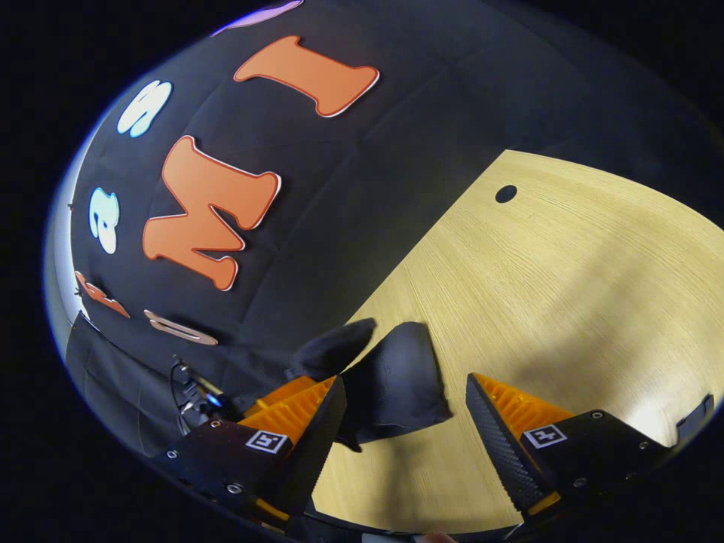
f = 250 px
**Question:** Is the spot at pixel (234, 261) nearer to the camera than the spot at pixel (388, 296), or the other way round?
**Answer:** spot at pixel (234, 261)

**Question:** I want to know how far the spot at pixel (388, 296) is from the spot at pixel (234, 261). (in millimeters) Number only.
**Answer:** 387

**Question:** Please estimate how far the spot at pixel (566, 185) lies from the spot at pixel (206, 379). (in millimeters) Number only.
**Answer:** 1295

**Question:** Determine whether the spot at pixel (566, 185) is located at a distance greater than 500 mm from the camera.
**Answer:** nope

**Question:** If I'm looking through this camera, how far away is the spot at pixel (206, 379) (millimeters)? Number only.
**Answer:** 749

**Question:** i need the depth for the spot at pixel (258, 185)
(in millimeters) Number only.
**Answer:** 422

